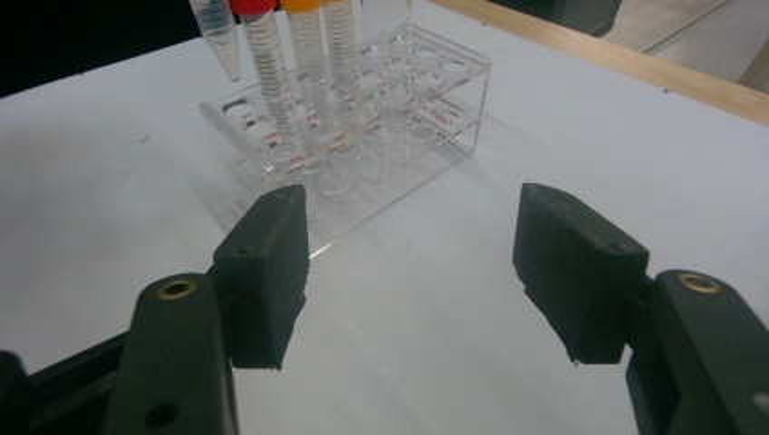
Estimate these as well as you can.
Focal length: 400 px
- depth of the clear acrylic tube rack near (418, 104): 21.7 cm
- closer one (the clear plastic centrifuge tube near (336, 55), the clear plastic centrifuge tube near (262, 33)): The clear plastic centrifuge tube near (262, 33)
